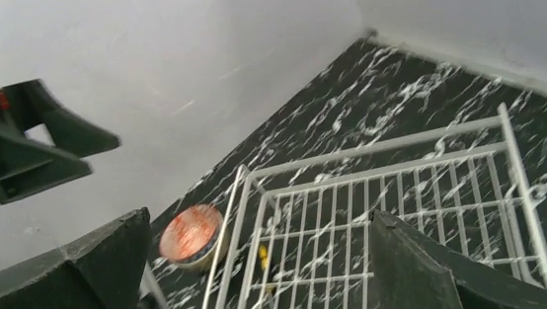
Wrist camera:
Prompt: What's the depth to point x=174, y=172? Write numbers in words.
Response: ninety-seven centimetres

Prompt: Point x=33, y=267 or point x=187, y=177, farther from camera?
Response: point x=187, y=177

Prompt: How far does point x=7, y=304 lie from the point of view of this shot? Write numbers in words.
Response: seven centimetres

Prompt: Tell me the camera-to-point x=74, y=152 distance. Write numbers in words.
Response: forty-eight centimetres

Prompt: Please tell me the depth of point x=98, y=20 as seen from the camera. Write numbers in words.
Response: seventy-seven centimetres

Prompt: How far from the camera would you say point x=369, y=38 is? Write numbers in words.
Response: one hundred two centimetres

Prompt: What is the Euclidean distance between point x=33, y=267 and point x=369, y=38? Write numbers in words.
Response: one hundred two centimetres

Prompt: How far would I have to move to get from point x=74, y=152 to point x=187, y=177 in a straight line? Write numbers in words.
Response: fifty centimetres

